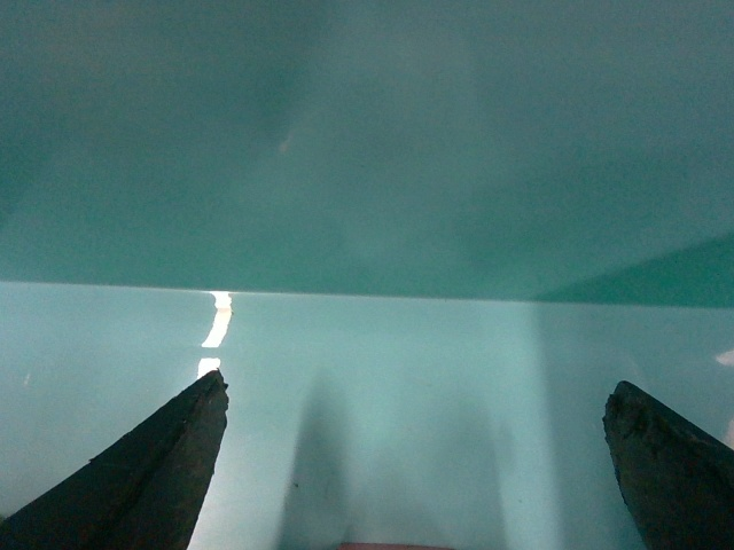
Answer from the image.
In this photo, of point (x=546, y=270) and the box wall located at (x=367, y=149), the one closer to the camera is the box wall located at (x=367, y=149).
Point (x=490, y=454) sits 122 millimetres from the camera.
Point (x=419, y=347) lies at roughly 134 millimetres from the camera.
